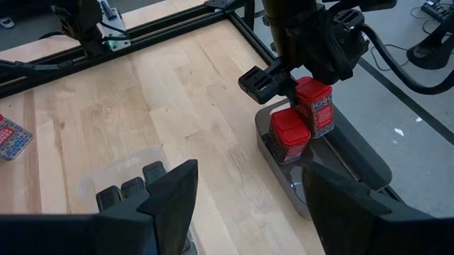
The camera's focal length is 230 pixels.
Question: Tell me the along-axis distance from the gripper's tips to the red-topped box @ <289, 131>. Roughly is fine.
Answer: 10in

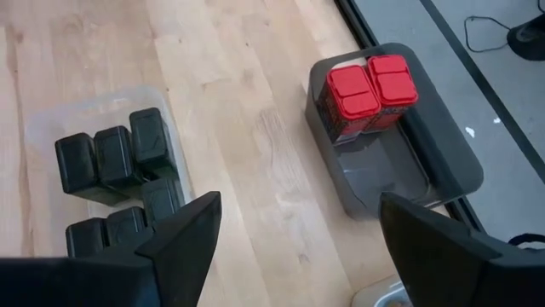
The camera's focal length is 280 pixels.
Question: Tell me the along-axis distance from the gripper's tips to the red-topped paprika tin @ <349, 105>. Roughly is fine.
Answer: 8in

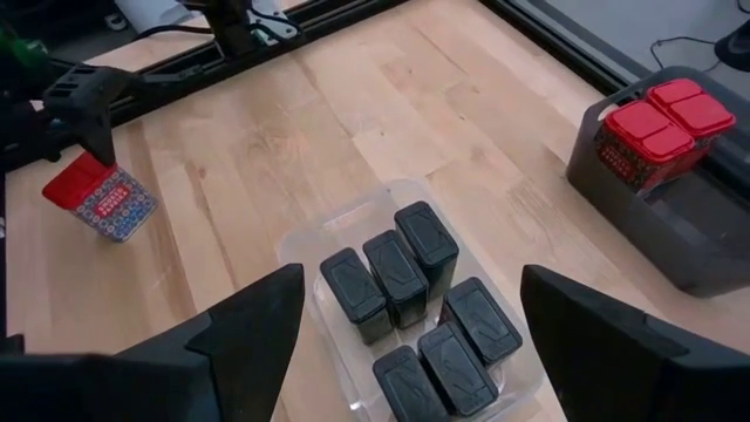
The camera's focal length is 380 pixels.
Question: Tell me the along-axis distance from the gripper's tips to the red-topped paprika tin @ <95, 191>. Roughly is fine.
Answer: 11in

